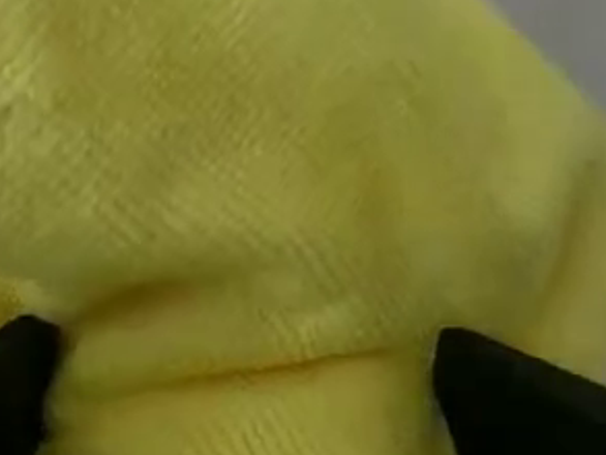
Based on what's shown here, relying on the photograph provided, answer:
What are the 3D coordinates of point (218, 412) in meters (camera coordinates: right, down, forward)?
(-0.012, 0.026, 0.092)

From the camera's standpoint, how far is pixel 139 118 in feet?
0.279

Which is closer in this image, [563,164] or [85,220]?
[85,220]

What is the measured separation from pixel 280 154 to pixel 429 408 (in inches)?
1.80

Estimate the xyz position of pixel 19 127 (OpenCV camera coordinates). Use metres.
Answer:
(-0.035, -0.012, 0.078)

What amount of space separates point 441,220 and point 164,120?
0.148 feet

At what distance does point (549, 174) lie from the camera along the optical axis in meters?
0.118

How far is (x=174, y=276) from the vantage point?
0.090 m

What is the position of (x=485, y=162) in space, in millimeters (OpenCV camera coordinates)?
(28, -10, 112)

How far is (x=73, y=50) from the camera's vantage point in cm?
8.2

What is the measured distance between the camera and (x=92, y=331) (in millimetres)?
92

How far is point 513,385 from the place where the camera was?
0.299ft

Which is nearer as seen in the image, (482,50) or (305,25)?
(305,25)

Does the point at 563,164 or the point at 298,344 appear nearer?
the point at 298,344

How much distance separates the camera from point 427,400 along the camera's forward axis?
0.107m

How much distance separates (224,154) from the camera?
9.0 centimetres

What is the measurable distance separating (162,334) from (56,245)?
20 millimetres

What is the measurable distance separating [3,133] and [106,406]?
4.1 centimetres

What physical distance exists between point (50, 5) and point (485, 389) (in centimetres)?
7.8

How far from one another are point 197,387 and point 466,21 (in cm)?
7.6

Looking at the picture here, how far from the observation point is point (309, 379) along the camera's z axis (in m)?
0.097
